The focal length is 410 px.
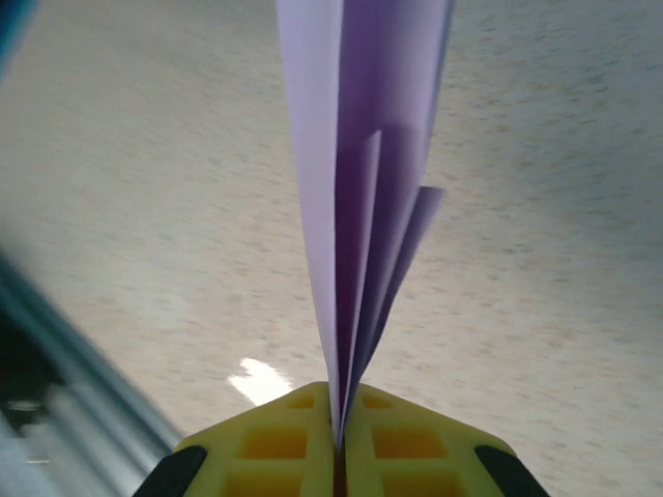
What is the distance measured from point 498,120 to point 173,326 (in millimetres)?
284

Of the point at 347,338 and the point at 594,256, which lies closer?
the point at 347,338

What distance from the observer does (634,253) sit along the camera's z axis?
8.51 inches

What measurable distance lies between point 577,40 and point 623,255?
13.5cm

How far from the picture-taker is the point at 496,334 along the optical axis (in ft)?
0.772

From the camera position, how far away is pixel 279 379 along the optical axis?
283mm

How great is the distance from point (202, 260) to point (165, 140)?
0.126m

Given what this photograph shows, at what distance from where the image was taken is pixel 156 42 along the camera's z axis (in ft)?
1.304

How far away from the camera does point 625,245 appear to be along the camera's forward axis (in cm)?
21.9

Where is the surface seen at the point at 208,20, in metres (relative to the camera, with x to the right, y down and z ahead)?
(-0.116, -0.217, 0.375)

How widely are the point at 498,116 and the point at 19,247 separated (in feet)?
1.557

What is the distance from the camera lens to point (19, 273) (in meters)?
0.416

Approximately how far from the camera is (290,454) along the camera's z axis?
7.1 cm

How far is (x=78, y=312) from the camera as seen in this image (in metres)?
0.372

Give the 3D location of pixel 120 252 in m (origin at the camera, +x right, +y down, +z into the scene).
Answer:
(-0.192, -0.001, 0.364)

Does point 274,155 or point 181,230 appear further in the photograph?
point 181,230

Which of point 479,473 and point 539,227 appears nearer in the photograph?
point 479,473

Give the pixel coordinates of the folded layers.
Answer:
(357, 207)
